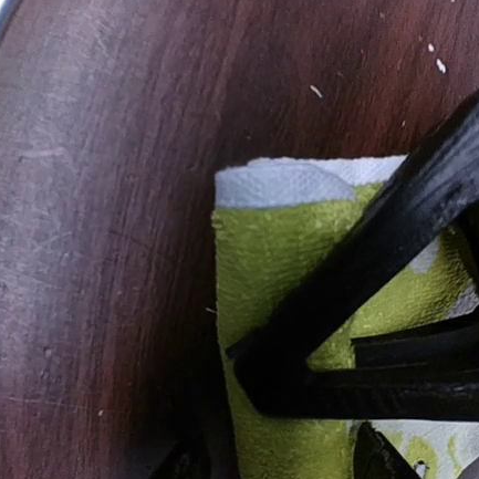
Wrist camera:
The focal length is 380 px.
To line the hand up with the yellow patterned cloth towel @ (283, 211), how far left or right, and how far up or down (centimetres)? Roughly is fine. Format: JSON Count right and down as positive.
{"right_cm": 0, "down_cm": -7}
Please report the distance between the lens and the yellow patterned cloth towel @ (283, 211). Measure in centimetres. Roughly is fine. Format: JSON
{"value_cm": 7}
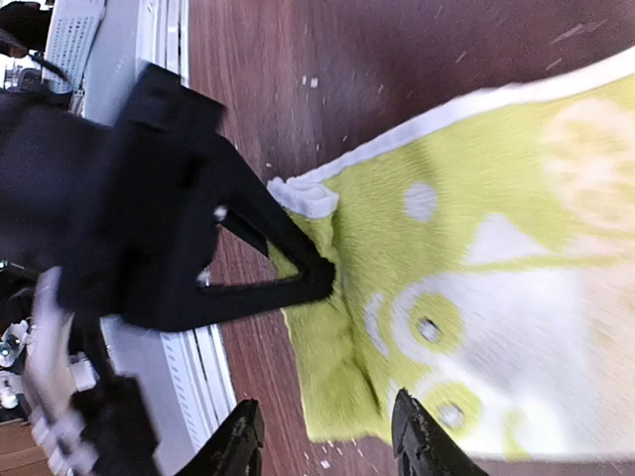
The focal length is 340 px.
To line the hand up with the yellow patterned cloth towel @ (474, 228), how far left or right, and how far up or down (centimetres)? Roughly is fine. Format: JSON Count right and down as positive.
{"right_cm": 5, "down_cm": -5}
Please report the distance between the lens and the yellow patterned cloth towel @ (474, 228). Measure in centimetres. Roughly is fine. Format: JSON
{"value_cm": 10}
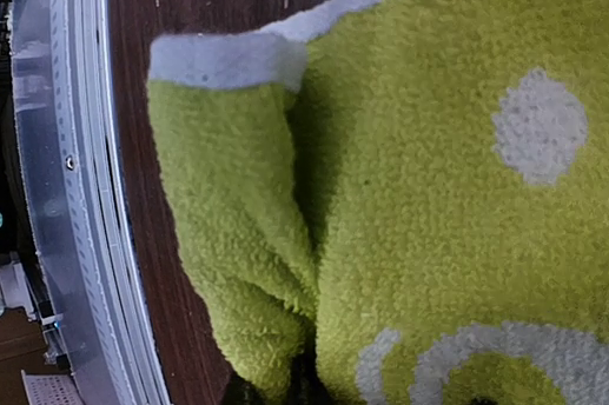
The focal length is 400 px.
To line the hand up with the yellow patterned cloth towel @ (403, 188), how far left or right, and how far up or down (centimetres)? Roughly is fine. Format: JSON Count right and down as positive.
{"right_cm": 2, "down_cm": -6}
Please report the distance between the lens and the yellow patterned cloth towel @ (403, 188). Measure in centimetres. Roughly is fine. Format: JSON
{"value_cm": 6}
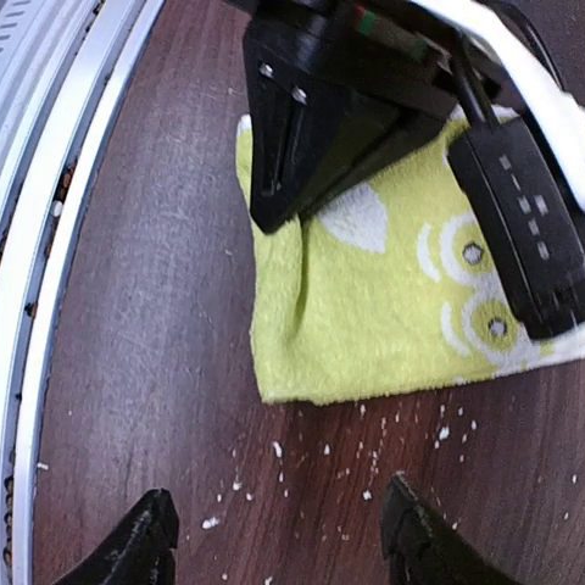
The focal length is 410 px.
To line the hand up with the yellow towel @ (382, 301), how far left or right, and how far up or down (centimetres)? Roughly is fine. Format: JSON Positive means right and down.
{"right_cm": 4, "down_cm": -2}
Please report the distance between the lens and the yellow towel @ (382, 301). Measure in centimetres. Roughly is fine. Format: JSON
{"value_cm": 16}
